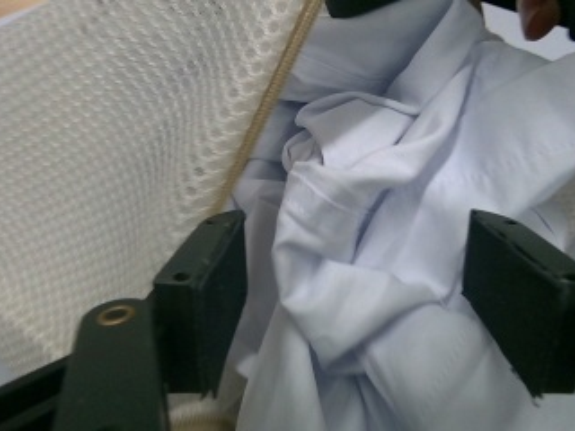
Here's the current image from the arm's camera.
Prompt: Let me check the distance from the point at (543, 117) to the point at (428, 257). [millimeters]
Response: The distance is about 48 mm.

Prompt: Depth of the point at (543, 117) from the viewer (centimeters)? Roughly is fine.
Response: About 10 cm.

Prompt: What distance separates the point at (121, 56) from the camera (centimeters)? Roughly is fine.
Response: The camera is 13 cm from the point at (121, 56).

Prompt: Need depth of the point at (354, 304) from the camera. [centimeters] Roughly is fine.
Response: Roughly 8 cm.

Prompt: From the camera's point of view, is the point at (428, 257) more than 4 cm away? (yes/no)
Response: Yes

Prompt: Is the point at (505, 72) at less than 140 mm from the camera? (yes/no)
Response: Yes

